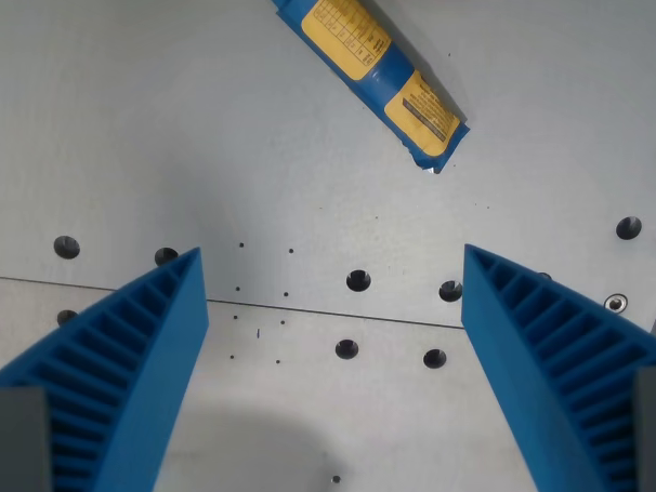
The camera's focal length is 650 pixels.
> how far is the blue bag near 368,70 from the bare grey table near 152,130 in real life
15.1 centimeters
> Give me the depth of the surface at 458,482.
55.8 centimeters
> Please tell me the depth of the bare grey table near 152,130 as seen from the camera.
43.9 centimeters
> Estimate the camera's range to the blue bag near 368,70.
39.4 centimeters
